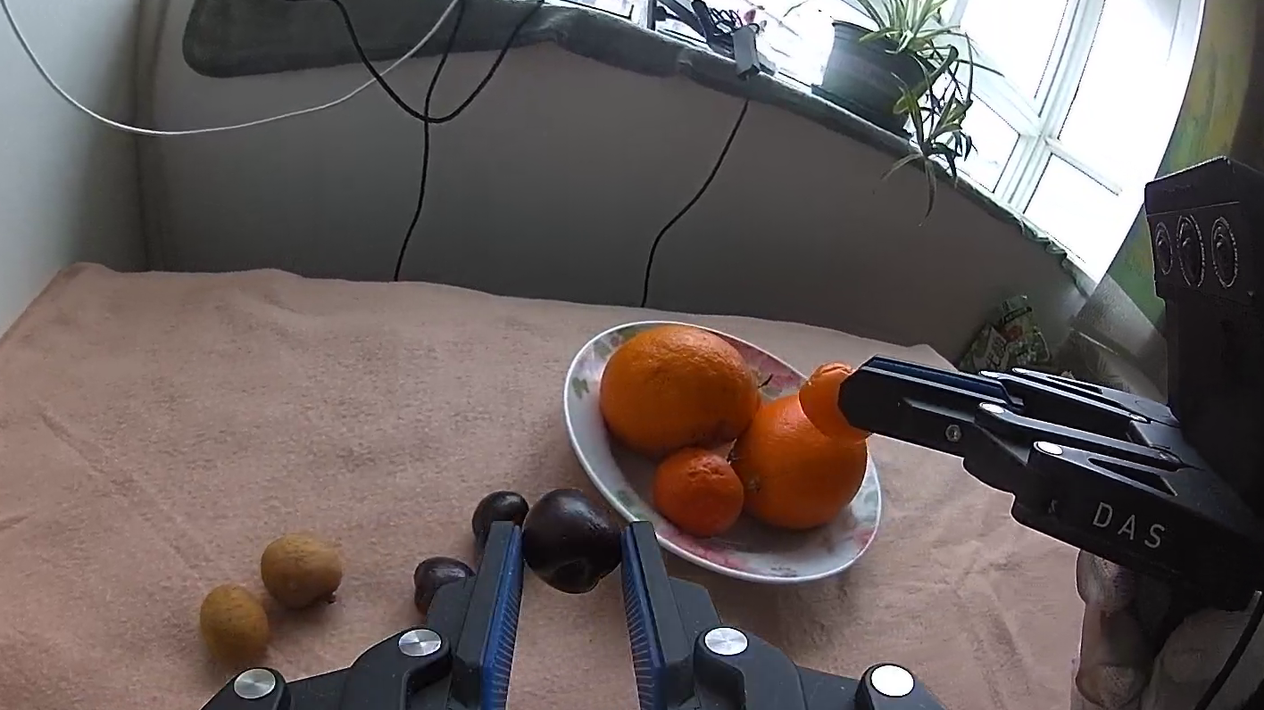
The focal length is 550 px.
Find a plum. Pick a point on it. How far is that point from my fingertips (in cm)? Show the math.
Where the fingertips would meet: pixel (571, 540), depth ≈ 13.1 cm
Plum: pixel (572, 540), depth ≈ 11.8 cm
Ahead = object depth - fingertip depth = 11.8 - 13.1 = -1.3 cm
Right of the fingertips ≈ 0.0 cm
Down from the fingertips ≈ -0.3 cm
Total distance = sqrt(ahead^2 + right^2 + down^2) = sqrt((-1.3)^2 + 0.0^2 + (-0.3)^2) = 1.3 cm
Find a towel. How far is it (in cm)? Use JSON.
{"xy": [137, 429], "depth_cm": 19.9}
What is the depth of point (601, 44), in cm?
38.3
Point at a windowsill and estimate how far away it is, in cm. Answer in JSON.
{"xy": [584, 28], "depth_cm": 37.2}
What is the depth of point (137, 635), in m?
0.136
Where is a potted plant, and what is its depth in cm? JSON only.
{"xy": [896, 63], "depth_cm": 44.7}
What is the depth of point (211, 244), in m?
0.410
